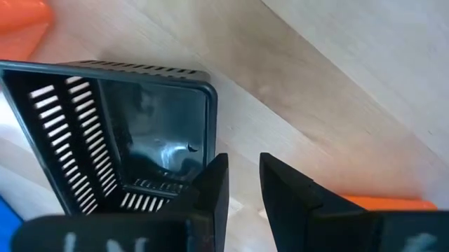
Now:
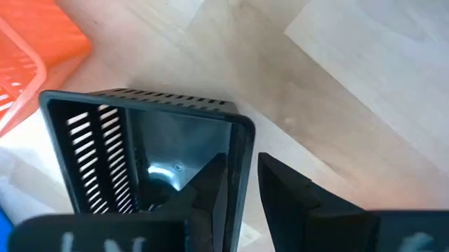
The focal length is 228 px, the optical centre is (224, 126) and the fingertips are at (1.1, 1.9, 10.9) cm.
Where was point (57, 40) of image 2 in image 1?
[8, 6]
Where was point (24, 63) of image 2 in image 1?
out of view
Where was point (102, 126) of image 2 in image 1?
[73, 100]
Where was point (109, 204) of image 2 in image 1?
[89, 179]
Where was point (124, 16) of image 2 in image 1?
out of view
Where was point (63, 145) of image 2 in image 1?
[28, 119]
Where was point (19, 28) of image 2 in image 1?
out of view
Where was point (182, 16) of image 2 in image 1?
out of view
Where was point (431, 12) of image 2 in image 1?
out of view
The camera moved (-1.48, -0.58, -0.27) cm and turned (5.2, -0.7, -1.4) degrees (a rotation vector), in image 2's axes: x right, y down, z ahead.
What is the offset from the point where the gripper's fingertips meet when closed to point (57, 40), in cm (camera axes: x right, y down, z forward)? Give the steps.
Match in image 1: (8, 6)
Lens distortion: small
Corrected for the turn = (8, 6) rotated by (-5.2, 0.7, 1.4) degrees = (25, 28)
Shift in x = 25 − 57 = -32 px
Pixels from centre = 25 − 224 = -199 px
Depth = (focal length × move right − pixels from centre × move ahead) / shift = (228 × (-1.48) − (-199) × (-0.27)) / (-32) = (-337.44 − 53.73) / (-32) = -391.17 / (-32) = 12.2 cm
Right of the camera ≈ -9.1 cm
Down from the camera ≈ -4.7 cm
Offset = (right, down, depth) − fingertips = (-9.1, -4.7, 12.2) − (1.1, 1.9, 10.9) = (-10.2, -6.6, 1.3) cm
Is that point where the fingertips would close? no
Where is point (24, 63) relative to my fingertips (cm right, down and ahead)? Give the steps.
Match in image 1: out of view, so can't triangulate
Depth by eye ≈ 16.1 cm
Right of the camera ≈ -14.4 cm
Down from the camera ≈ -4.5 cm
Offset = (right, down, depth) − fingertips = (-14.4, -4.5, 16.1) − (1.1, 1.9, 10.9) = (-15.5, -6.4, 5.2) cm
Is that point where the fingertips would close? no
